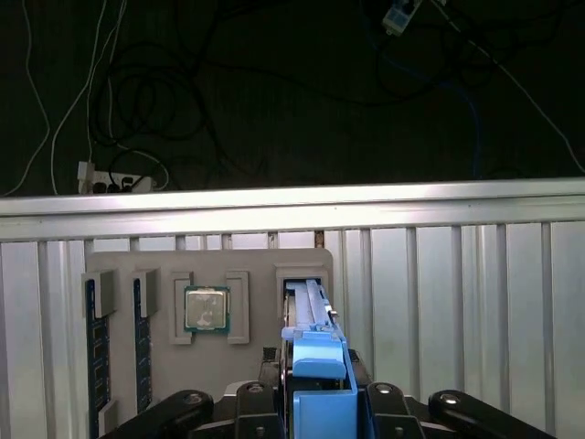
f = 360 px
The true width of the processor chip at column 207, row 308 is 1.4 inches.
The disk at column 310, row 315 is at a depth of 7.0 inches.
From the viewpoint of this photo, the grey holder tray at column 257, row 265 is 11.9 inches away.
